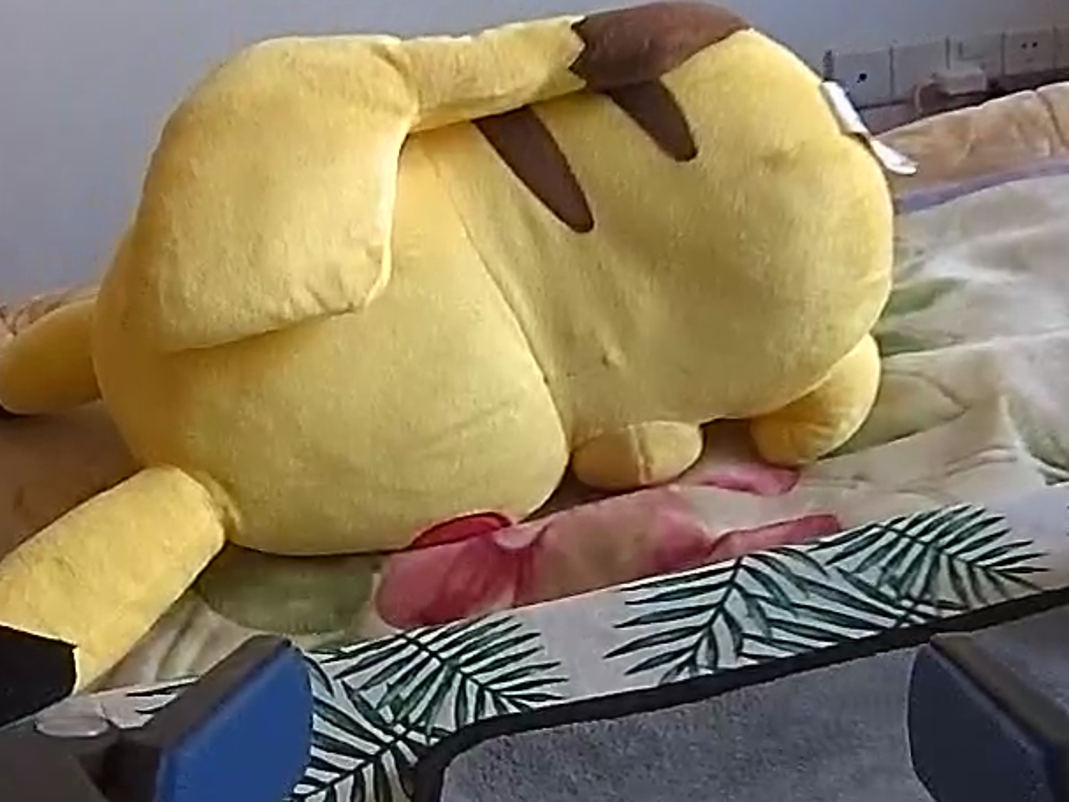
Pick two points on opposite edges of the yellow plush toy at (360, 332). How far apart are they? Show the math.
Physical size: about 23.1 cm
Edge pixels: (268, 42), (428, 542)
Size in pixels = sqrt((428 - 268)^2 + (542 - 42)^2) = 525 px
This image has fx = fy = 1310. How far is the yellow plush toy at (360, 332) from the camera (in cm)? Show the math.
Depth = focal length * physical size / size in pixels = 1310 * 23.1 / 525 = 57.6 cm
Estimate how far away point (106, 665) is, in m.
0.483
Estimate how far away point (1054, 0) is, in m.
1.633
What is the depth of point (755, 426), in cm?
63.7
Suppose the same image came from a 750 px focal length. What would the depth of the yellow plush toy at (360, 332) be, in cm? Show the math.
Depth = focal length * physical size / size in pixels = 750 * 23.1 / 525 = 33.0 cm
